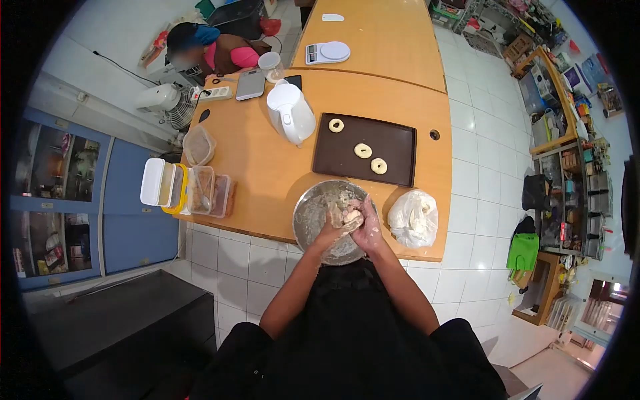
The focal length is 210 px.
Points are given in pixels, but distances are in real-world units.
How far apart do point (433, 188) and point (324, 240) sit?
0.485 metres

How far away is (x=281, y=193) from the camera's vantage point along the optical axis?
75.7 cm

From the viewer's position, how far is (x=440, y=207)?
2.243ft

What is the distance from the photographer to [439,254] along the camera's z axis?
0.691 meters

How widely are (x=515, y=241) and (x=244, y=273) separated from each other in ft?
7.686

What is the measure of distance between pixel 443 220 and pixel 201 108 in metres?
1.157

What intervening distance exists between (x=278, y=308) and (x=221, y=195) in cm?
45.9

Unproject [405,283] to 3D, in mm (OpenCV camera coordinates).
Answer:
(179, 168, 404)

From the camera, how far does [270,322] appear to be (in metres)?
0.392

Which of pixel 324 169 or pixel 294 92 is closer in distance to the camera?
pixel 294 92

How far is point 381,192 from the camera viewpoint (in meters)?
0.724

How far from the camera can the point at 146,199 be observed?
18.89 inches

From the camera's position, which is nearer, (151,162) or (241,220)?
(151,162)

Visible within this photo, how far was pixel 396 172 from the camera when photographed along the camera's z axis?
0.705 metres

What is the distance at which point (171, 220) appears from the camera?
4.521 ft

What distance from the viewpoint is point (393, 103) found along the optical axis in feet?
2.362

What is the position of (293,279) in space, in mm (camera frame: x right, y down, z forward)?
(-68, 162, 438)

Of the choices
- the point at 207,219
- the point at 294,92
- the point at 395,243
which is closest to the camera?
the point at 294,92

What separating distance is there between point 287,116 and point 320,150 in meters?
0.228

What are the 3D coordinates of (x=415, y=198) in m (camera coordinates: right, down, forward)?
(0.297, -0.031, 0.623)

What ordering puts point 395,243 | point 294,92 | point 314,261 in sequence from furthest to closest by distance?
point 395,243 > point 294,92 > point 314,261

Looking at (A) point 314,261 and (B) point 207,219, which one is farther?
(B) point 207,219

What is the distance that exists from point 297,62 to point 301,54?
0.165 feet
